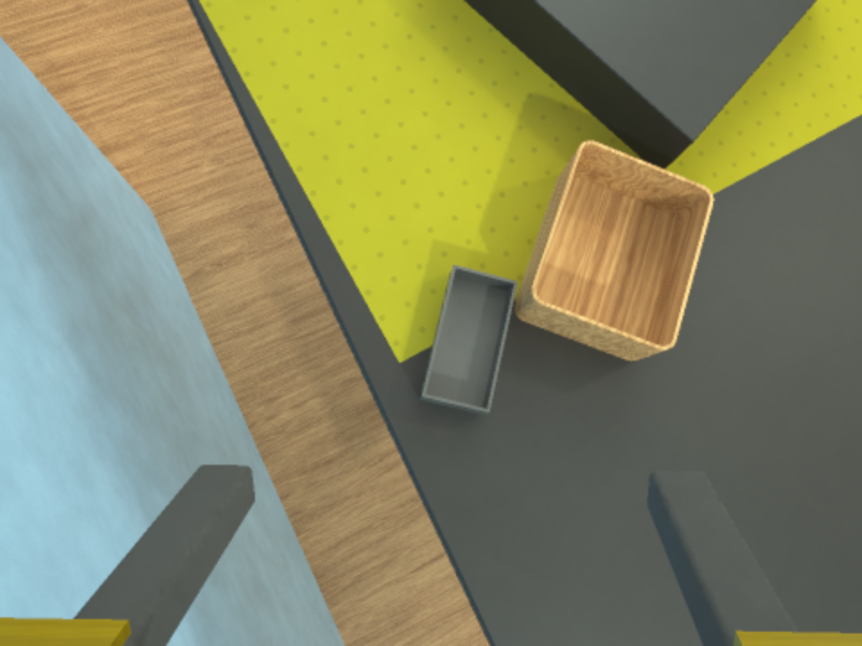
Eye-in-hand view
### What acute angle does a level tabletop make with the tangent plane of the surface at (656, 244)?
about 0 degrees

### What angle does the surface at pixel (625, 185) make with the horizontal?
about 89 degrees

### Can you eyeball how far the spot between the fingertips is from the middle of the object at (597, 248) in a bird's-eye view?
about 19.0 cm

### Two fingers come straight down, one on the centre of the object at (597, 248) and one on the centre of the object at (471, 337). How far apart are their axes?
about 10.9 cm

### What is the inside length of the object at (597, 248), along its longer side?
about 10.9 cm

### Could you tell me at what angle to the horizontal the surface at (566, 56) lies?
about 90 degrees

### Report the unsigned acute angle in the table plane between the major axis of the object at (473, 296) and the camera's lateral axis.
about 77 degrees

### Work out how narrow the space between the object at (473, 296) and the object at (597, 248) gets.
about 0.5 cm

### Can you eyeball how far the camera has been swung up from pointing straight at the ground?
about 13 degrees

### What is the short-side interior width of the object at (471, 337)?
about 3.8 cm

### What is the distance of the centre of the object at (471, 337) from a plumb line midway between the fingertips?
about 8.9 cm

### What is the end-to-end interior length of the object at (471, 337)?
about 8.1 cm

